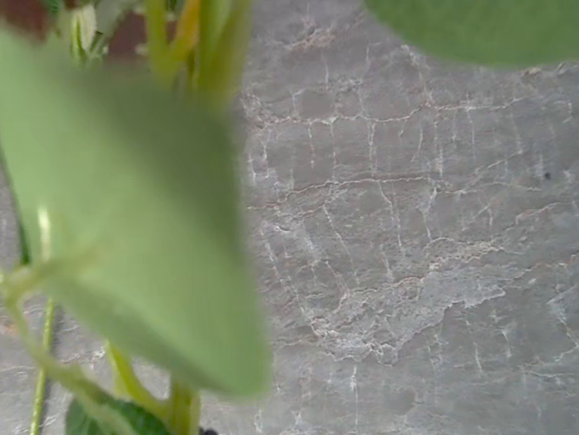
[request] How much is the distance from the surface at (469, 413) to the surface at (362, 345) in cm? Round it.
[reply] 6
[request] What's the 3D distance the surface at (258, 219) to the surface at (460, 177) in cm? Round it.
[reply] 10
[request] The surface at (142, 433) to the surface at (343, 63), how far in cm? Round it.
[reply] 21
